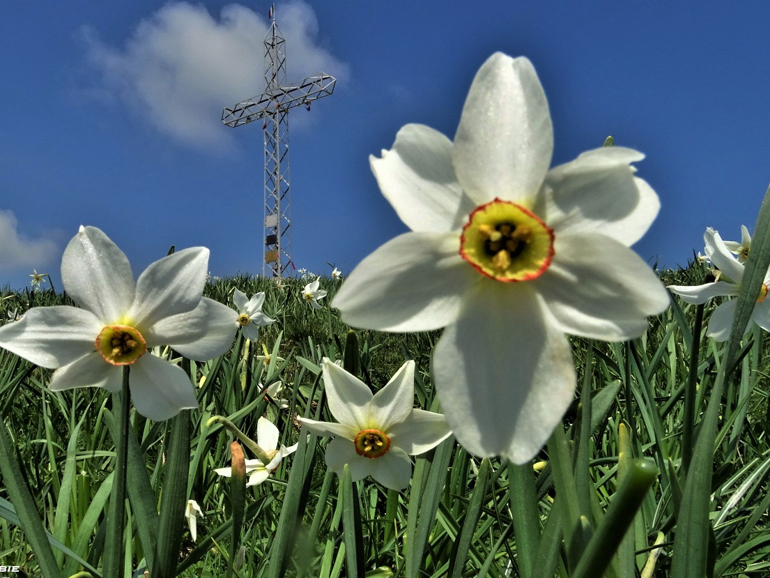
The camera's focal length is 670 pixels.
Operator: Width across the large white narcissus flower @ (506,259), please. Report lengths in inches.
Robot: Approximately 2.4 inches
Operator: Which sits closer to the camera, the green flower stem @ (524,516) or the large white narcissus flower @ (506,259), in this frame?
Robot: The large white narcissus flower
